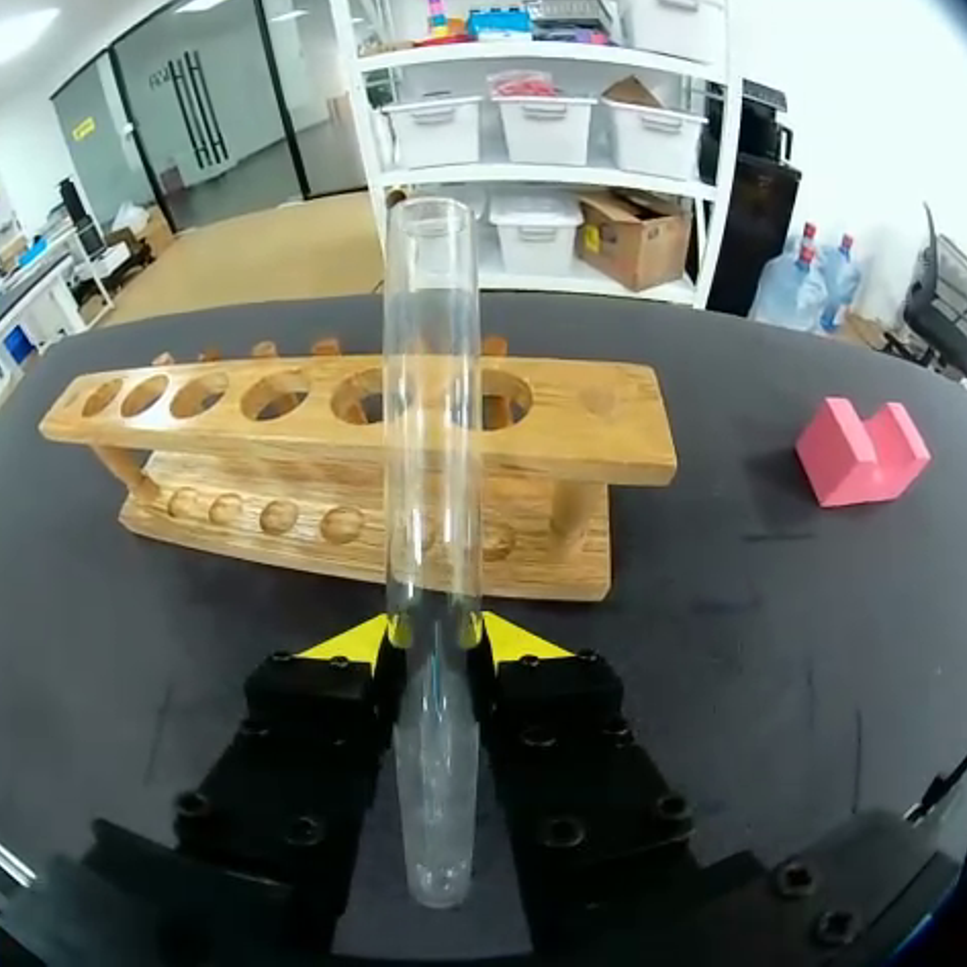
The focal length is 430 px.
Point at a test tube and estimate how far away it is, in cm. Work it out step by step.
Position in the image: (432, 311)
Opposite edges: (387, 553), (479, 553)
Span in pixels = 479 - 387 = 92 px
True span ~ 2.0 cm
Distance from the camera = focal length * true span / span in pixels = 430 * 2.0 / 92 = 9.3 cm
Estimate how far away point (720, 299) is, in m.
1.405
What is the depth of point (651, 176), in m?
0.993
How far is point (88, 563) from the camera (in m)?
0.181
